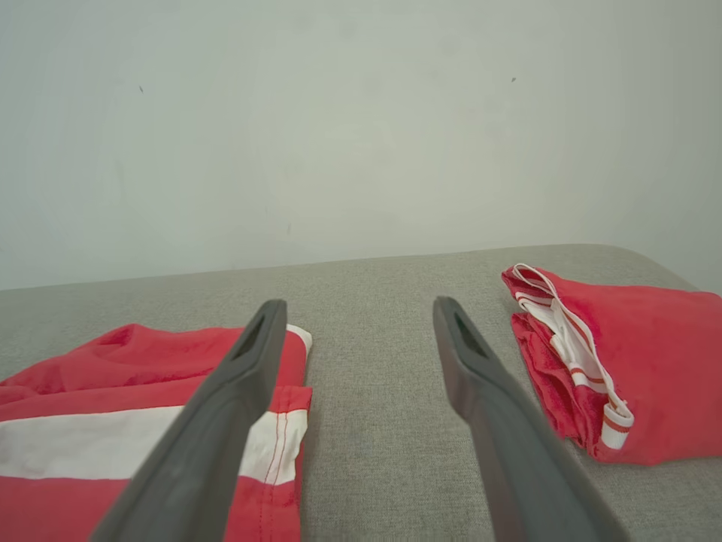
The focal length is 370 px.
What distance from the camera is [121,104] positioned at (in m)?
0.611

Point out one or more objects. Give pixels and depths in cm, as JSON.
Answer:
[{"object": "garment", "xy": [116, 354], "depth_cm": 25.0}]

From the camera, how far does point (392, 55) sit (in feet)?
1.864

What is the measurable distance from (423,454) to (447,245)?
1.661 ft

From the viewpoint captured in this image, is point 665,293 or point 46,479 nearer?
point 46,479

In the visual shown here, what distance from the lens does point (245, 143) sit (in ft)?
2.055

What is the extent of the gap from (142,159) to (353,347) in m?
0.558

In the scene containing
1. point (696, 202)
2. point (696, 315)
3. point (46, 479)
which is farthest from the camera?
point (696, 202)

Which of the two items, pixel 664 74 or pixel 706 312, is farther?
pixel 664 74

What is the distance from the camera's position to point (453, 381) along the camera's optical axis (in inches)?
3.43

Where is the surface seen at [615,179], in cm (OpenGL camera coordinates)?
(43.9, 15.8, -62.2)

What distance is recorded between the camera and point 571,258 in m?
0.465

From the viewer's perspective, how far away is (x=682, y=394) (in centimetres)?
21.0

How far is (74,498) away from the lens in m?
0.184

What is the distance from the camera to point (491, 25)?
0.546 meters

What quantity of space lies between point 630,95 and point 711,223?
0.984 ft

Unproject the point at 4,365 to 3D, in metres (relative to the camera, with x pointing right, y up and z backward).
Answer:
(-0.338, -0.089, -0.337)

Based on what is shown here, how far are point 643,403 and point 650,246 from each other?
0.611m
